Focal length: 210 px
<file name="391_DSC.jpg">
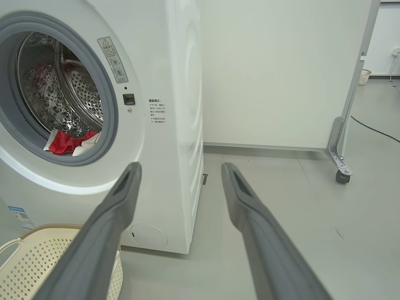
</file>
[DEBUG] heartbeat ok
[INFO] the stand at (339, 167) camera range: 92cm
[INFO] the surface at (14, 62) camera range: 44cm
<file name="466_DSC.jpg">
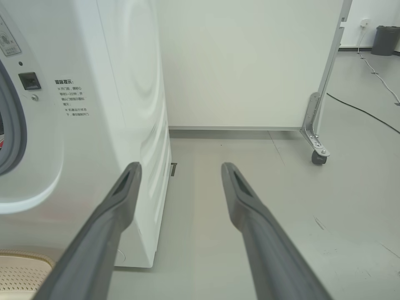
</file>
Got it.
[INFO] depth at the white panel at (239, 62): 79cm
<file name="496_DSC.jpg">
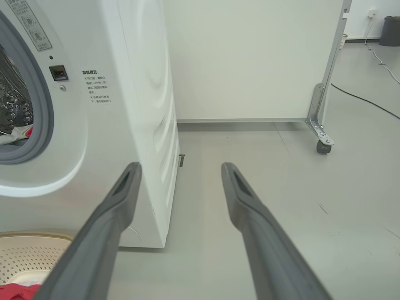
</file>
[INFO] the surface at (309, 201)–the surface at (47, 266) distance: 77cm
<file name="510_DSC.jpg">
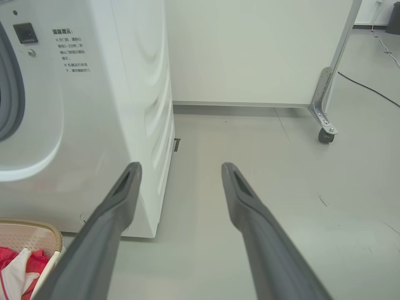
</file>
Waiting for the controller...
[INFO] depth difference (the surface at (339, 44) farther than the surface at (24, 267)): 41cm
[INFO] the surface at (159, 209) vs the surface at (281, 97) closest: the surface at (159, 209)
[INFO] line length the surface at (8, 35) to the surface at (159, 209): 43cm
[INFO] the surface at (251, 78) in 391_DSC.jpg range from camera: 90cm
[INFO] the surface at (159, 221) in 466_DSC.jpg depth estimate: 55cm
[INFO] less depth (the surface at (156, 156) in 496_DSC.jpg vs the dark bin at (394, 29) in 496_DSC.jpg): the surface at (156, 156) in 496_DSC.jpg
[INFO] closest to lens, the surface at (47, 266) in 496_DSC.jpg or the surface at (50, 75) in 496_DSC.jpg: the surface at (50, 75) in 496_DSC.jpg
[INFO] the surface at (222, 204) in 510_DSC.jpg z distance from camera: 60cm
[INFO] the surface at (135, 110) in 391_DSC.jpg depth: 39cm
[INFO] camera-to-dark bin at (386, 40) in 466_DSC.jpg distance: 245cm
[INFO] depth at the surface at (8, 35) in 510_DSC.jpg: 21cm
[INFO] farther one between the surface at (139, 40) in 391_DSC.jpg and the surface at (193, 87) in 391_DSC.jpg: the surface at (193, 87) in 391_DSC.jpg
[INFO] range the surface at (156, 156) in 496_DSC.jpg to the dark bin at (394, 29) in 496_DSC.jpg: 321cm
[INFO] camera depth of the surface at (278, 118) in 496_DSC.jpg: 96cm
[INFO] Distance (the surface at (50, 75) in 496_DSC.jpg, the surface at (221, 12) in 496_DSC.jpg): 65cm
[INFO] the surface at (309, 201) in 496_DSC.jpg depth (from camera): 68cm
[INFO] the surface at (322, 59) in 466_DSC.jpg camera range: 79cm
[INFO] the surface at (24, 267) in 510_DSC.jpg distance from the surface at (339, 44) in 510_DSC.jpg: 111cm
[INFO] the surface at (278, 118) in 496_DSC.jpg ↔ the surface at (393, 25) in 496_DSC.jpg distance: 256cm
